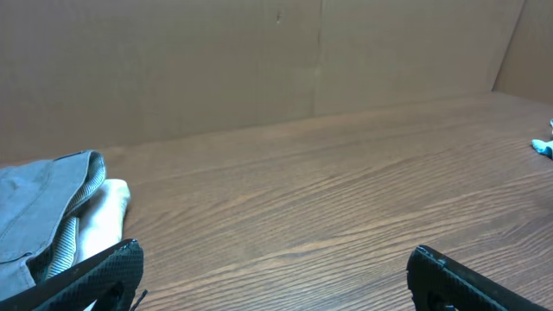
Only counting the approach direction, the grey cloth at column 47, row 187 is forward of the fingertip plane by 17.1 cm.
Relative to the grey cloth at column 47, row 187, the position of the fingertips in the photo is lower.
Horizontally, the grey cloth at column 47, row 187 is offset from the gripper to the left.
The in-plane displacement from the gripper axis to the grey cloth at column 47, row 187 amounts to 23.6 cm to the left and 8.2 cm down.
